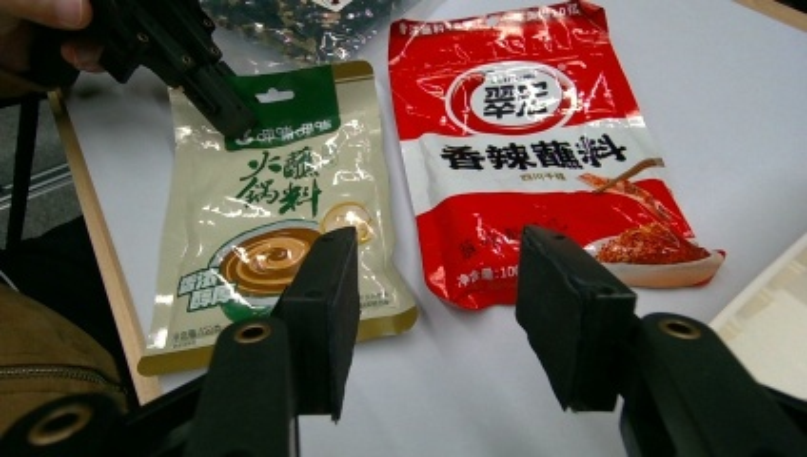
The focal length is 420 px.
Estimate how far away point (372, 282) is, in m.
0.203
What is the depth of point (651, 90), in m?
0.291
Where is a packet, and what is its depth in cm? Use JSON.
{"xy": [522, 130], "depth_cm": 26.3}
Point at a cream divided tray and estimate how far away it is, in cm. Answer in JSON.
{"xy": [760, 324], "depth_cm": 19.0}
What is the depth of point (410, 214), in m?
0.235
